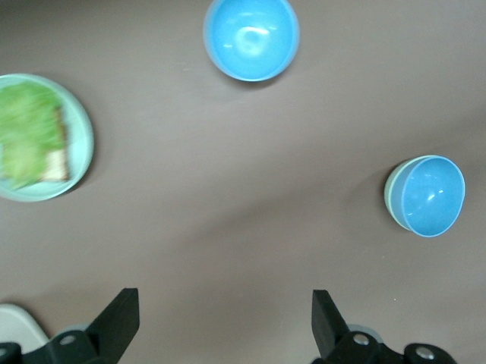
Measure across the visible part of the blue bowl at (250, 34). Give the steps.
Actual span ≈ 14.3 cm
Opposite edges: (204, 40), (298, 40)
Span in pixels = 298 - 204 = 94 px
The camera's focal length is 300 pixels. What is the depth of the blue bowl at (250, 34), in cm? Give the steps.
Depth = focal length · actual span / span in pixels = 300 · 14.3 / 94 = 45.6 cm
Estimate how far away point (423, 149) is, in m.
0.53
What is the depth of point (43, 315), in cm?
54.7
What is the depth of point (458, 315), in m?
0.60
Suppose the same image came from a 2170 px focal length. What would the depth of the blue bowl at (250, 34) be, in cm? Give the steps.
Depth = focal length · actual span / span in pixels = 2170 · 14.3 / 94 = 330.1 cm
